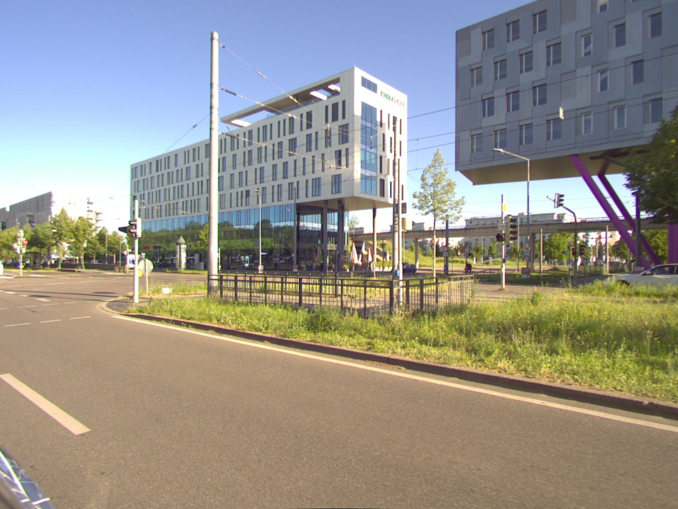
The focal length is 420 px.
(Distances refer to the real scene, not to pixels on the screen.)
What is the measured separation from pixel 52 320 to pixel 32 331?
6.44 feet

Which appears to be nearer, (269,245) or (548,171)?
(548,171)

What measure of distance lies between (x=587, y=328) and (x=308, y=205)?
2485 inches

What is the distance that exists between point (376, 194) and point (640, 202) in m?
39.9

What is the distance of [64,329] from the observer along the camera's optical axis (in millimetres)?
9262

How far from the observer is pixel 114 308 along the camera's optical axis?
13.0m

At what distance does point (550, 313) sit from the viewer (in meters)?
8.49

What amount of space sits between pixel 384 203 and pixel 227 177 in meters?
32.1

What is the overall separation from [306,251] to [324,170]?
45.0 feet

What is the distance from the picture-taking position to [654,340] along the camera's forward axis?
6.14m

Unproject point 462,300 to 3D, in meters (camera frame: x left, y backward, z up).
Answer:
(-3.38, -11.50, -1.20)

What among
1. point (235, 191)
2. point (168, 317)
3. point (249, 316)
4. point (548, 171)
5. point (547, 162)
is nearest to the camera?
point (249, 316)

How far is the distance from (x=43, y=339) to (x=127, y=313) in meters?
3.43

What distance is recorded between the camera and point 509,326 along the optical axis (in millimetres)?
7746

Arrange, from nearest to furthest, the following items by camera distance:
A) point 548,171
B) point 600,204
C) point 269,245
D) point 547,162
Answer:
point 600,204
point 547,162
point 548,171
point 269,245

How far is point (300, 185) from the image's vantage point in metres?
66.7

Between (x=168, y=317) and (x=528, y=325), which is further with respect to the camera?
(x=168, y=317)

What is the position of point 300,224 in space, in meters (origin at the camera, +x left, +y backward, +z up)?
(6.26, -68.77, 4.79)

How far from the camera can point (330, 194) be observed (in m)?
62.4

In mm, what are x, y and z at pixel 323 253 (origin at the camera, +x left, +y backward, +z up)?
(2331, -63517, 249)

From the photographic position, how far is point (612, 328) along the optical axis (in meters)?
6.20

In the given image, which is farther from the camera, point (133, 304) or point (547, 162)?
point (547, 162)

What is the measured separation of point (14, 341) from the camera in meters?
8.02
